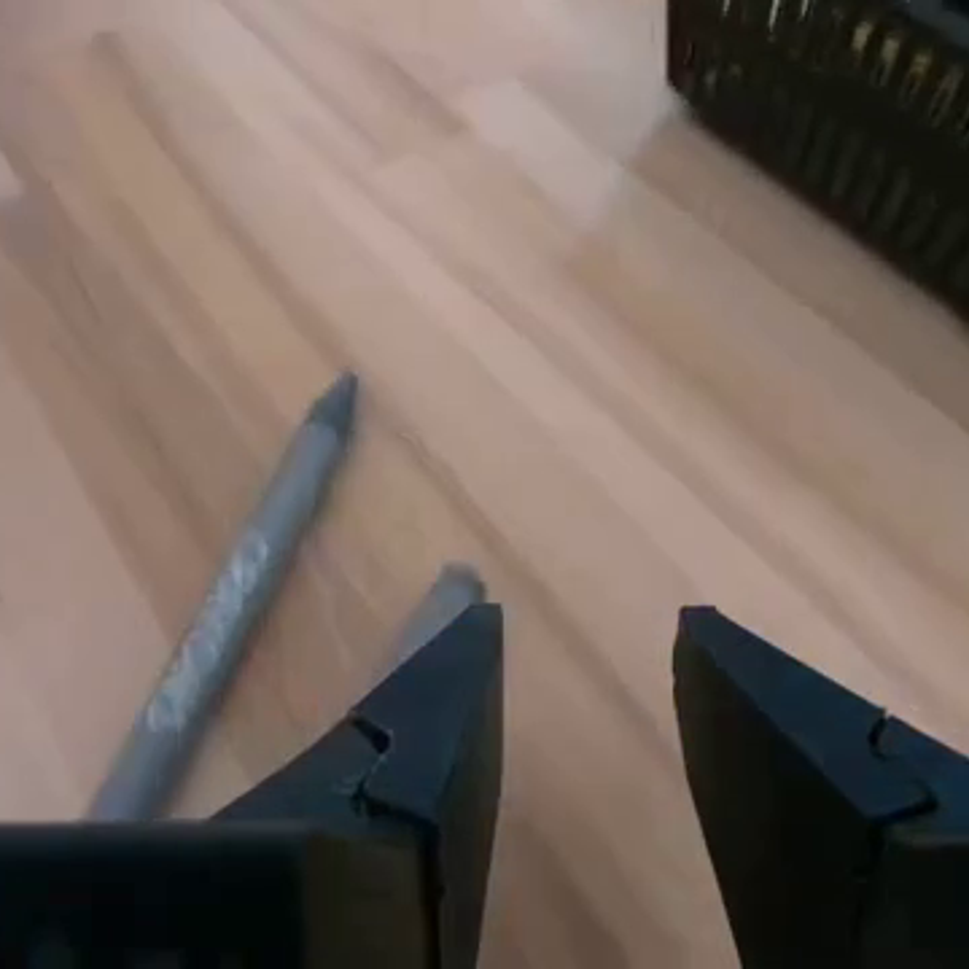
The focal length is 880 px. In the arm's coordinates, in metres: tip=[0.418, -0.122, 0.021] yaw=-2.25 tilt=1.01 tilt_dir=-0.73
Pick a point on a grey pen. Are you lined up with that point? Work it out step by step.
Grey pen: pixel (154, 757)
Going straight down, the gripper lands at: (573, 727)
Error right in the image ≈ -0.059 m
Error up in the image ≈ -0.009 m
Image right, in the arm's axes = (cos(yaw), sin(yaw)) = (cos(-2.25), sin(-2.25)) = (-0.628, -0.778)
Image up, in the arm's axes = (-sin(yaw), cos(yaw)) = (0.778, -0.628)
Move = error right · image right + error up · image up = -0.059 · (-0.628, -0.778) + (-0.009) · (0.778, -0.628) = (0.030, 0.052) m
New position = tip + move = (0.418, -0.122) + (0.030, 0.052) = (0.448, -0.070) m
Distance to move = √(0.030² + 0.052²) = 0.060 m
Lined up (within 0.02 m)? 0.060 ≥ 0.02, so no
